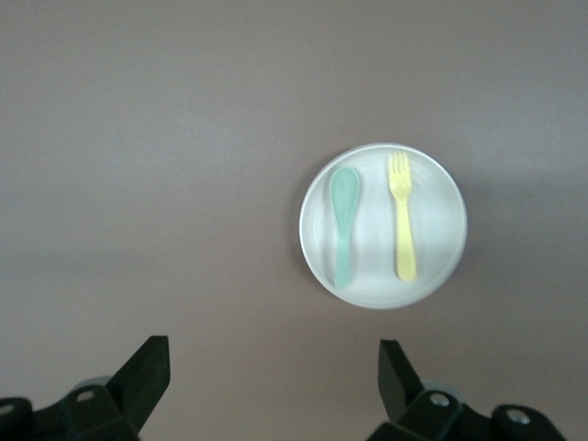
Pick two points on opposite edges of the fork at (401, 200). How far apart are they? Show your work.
Actual span ~ 16.1 cm
Edges: (399, 151), (405, 280)
Apparent span = sqrt((405 - 399)**2 + (280 - 151)**2) = 129 px
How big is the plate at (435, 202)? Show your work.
Actual span ~ 20.6 cm
Edges: (299, 226), (466, 226)
Apparent span = 466 - 299 = 167 px
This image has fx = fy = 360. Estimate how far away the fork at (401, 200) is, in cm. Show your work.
Distance from the camera = focal length * actual span / apparent span = 360 * 16.1 / 129 = 44.9 cm
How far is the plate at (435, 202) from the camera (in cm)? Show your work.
Distance from the camera = focal length * actual span / apparent span = 360 * 20.6 / 167 = 44.4 cm
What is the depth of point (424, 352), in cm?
47.2
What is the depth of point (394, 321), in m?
0.467
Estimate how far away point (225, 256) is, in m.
0.460
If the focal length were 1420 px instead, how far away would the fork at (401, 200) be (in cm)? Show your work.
Distance from the camera = focal length * actual span / apparent span = 1420 * 16.1 / 129 = 177.2 cm
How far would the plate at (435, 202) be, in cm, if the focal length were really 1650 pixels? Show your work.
Distance from the camera = focal length * actual span / apparent span = 1650 * 20.6 / 167 = 203.5 cm
